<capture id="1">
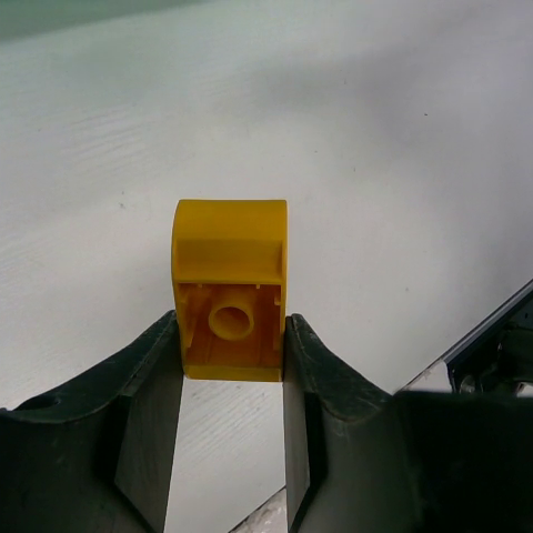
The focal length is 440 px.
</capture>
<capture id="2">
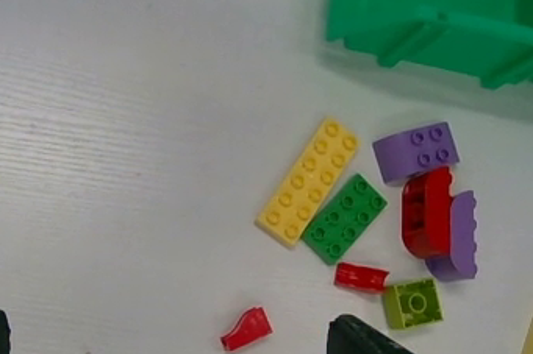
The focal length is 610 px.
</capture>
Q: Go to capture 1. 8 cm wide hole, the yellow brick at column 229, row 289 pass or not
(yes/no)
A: Yes
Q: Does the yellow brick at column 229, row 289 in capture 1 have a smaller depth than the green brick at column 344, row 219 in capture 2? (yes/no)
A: Yes
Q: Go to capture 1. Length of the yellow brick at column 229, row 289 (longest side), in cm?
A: Approx. 5.6 cm
